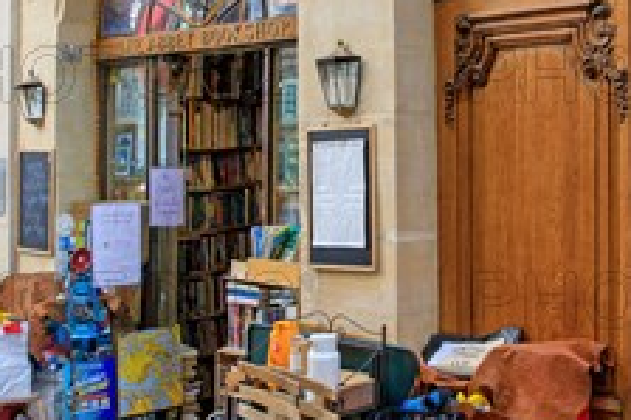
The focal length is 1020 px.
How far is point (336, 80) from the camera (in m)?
5.520
